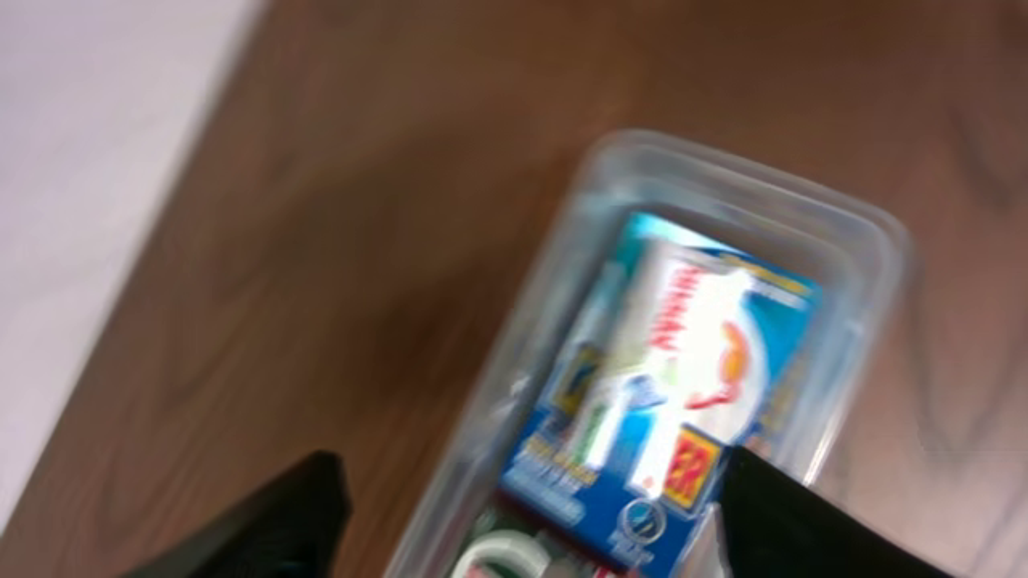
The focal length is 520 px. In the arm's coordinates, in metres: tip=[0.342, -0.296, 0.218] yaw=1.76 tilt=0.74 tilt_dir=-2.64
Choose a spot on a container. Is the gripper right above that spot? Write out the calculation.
Container: pixel (815, 232)
Going straight down, the gripper lands at: (609, 438)
Offset right in the image ≈ 0.097 m
Offset up in the image ≈ 0.092 m
Image right, in the arm's axes = (cos(yaw), sin(yaw)) = (cos(1.76), sin(1.76)) = (-0.188, 0.982)
Image up, in the arm's axes = (-sin(yaw), cos(yaw)) = (-0.982, -0.188)
Move = offset right · image right + offset up · image up = 0.097 · (-0.188, 0.982) + 0.092 · (-0.982, -0.188) = (-0.109, 0.078) m
Goal = tip + move = (0.342, -0.296) + (-0.109, 0.078) = (0.233, -0.218) m
Length of the move = √((-0.109)² + 0.078²) = 0.134 m
Lined up (within 0.02 m)? 0.134 ≥ 0.02, so no
